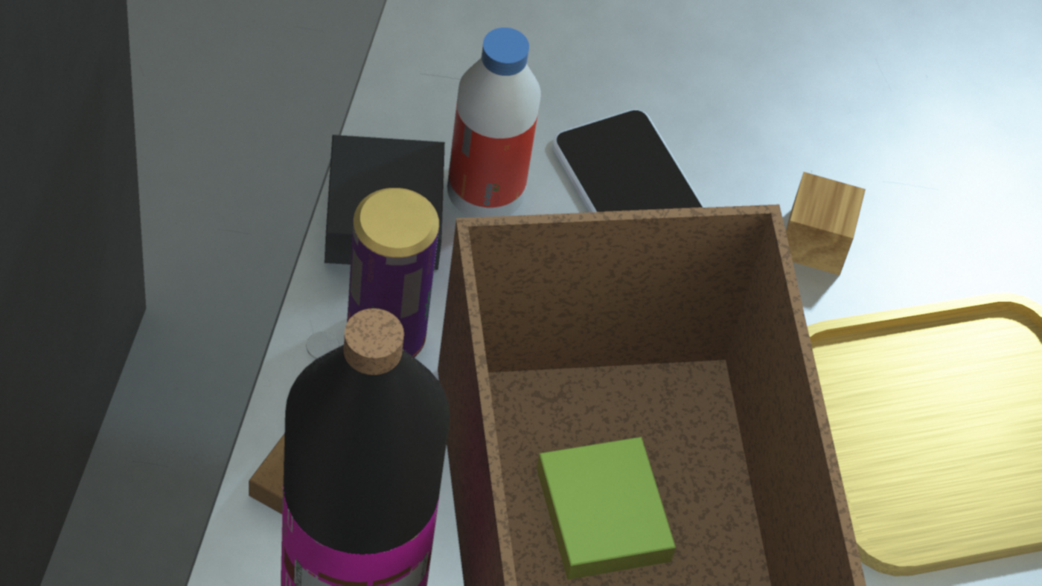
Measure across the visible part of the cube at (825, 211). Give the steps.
True size: about 6.2 cm
Edges: (810, 266), (834, 180)
Size in the image = sqrt((834 - 810)^2 + (266 - 180)^2) = 89 px
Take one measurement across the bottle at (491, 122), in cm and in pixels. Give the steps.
True size: about 5.4 cm
Edges: (455, 117), (535, 128)
Size in the image = sqrt((535 - 455)^2 + (128 - 117)^2) = 81 px
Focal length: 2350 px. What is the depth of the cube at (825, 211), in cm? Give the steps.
Distance from the camera = focal length * true size / size in the image = 2350 * 6.2 / 89 = 163.7 cm
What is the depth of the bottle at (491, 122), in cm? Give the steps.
Distance from the camera = focal length * true size / size in the image = 2350 * 5.4 / 81 = 156.7 cm
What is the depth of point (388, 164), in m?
1.599
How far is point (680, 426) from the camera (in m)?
1.541
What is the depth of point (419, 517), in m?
1.289
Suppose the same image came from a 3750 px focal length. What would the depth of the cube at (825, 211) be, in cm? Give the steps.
Distance from the camera = focal length * true size / size in the image = 3750 * 6.2 / 89 = 261.2 cm
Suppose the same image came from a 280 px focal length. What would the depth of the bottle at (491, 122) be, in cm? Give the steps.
Distance from the camera = focal length * true size / size in the image = 280 * 5.4 / 81 = 18.7 cm
